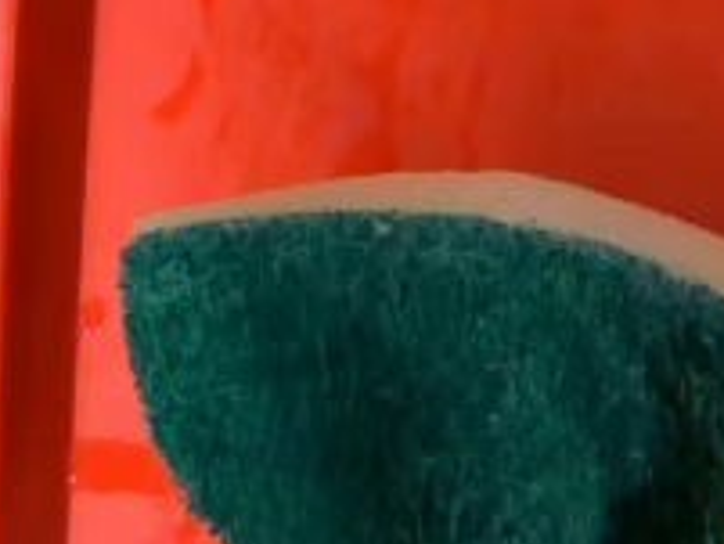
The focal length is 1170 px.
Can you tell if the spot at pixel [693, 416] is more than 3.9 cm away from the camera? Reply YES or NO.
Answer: YES
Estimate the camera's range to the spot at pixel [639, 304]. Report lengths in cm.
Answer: 8 cm
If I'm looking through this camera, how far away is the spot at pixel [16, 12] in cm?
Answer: 16 cm
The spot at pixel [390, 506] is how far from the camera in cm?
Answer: 8 cm
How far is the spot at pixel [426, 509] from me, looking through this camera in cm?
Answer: 8 cm
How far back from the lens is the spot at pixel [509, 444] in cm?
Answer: 8 cm
